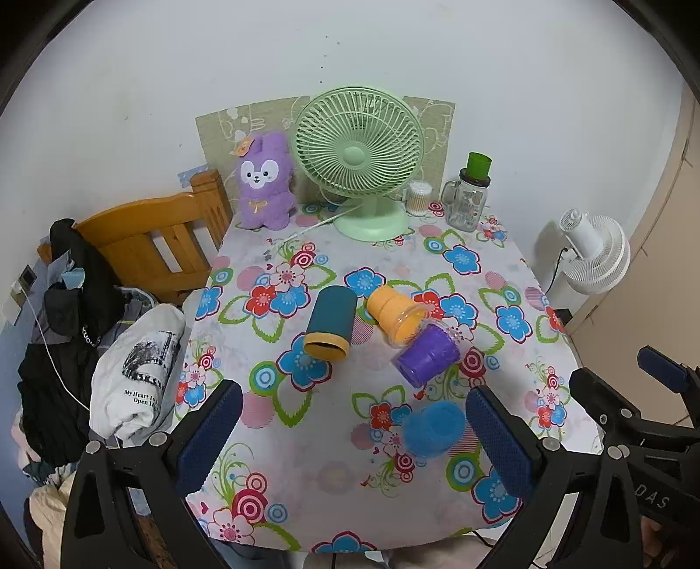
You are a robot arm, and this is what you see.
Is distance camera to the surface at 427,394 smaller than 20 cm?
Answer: no
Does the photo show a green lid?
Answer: yes
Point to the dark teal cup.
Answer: 329,323
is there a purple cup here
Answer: yes
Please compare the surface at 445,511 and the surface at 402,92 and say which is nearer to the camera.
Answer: the surface at 445,511
